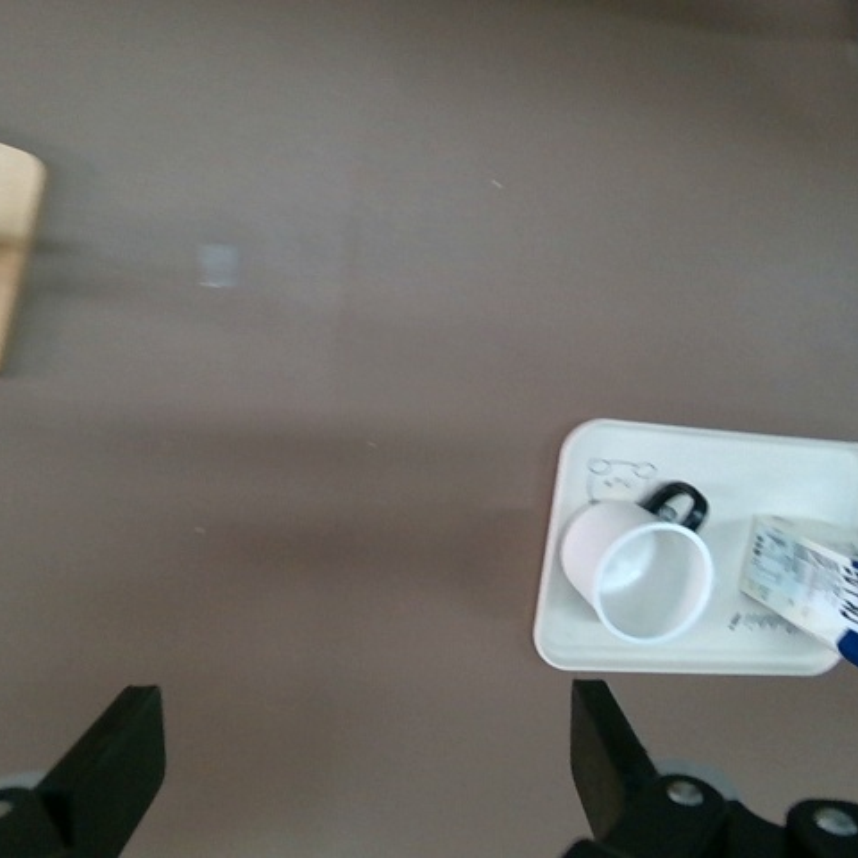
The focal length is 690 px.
The real width of the cup at (642,567) is roughly 10.5cm.
From the lens, the cup at (642,567) is about 59.9cm away.
